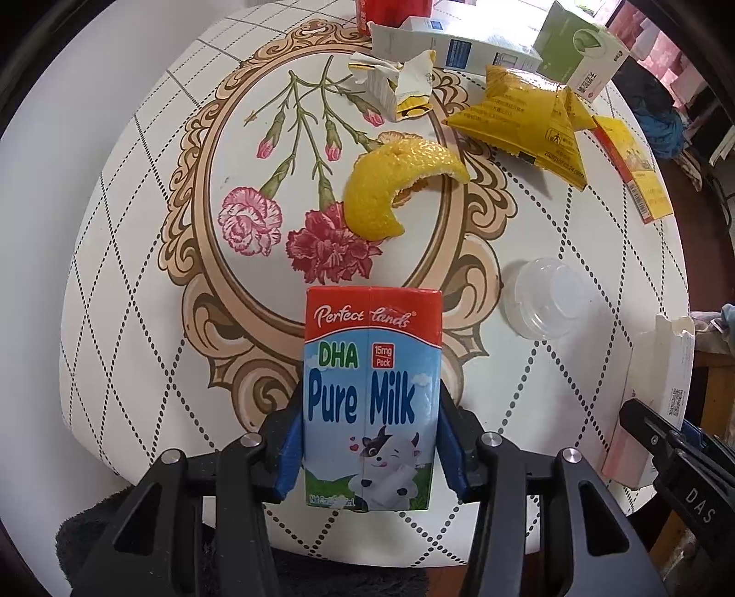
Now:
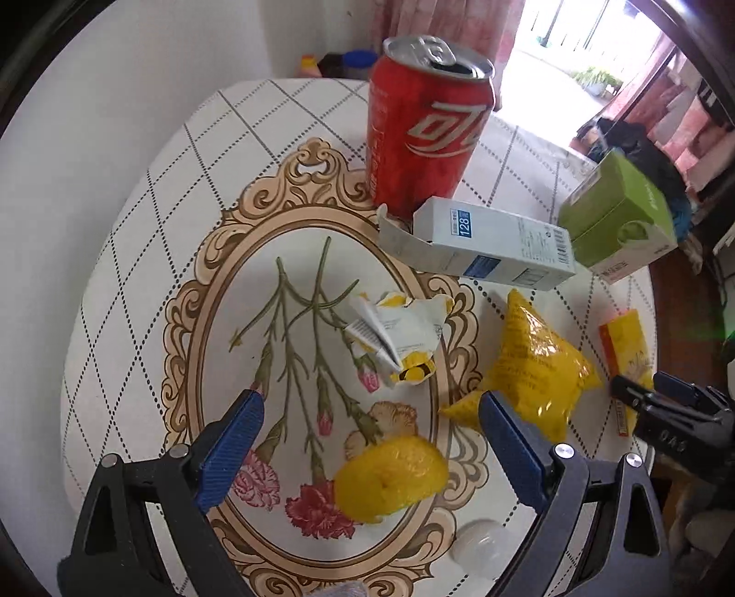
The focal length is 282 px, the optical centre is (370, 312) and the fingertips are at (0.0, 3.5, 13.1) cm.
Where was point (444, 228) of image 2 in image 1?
[421, 26]
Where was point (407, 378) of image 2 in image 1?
[409, 114]
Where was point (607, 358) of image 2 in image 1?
[603, 144]
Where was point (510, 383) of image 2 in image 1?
[500, 108]
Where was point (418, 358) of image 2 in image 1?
[416, 102]
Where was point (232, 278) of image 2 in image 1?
[249, 89]
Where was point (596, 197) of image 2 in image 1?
[550, 27]
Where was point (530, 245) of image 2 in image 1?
[495, 40]
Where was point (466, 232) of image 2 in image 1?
[439, 28]
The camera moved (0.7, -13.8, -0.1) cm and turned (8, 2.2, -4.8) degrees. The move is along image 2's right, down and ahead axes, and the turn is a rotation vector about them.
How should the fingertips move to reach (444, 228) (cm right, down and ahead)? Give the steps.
Same point in image 1: (421, 26)
Lens distortion: too large to triangulate
Estimated depth ~ 15.0 cm
Right of the camera ~ 4.2 cm
Down from the camera ~ -4.7 cm
Offset = (right, down, depth) - fingertips = (4.2, -4.7, 15.0) - (0.0, 3.5, 13.1) = (4.2, -8.2, 1.9) cm
Between the fingers? no
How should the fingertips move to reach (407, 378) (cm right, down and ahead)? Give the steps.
Same point in image 1: (409, 114)
Lens distortion: too large to triangulate
Estimated depth ~ 15.8 cm
Right of the camera ~ 2.2 cm
Down from the camera ~ 3.8 cm
Offset = (right, down, depth) - fingertips = (2.2, 3.8, 15.8) - (0.0, 3.5, 13.1) = (2.2, 0.3, 2.7) cm
Between the fingers? no
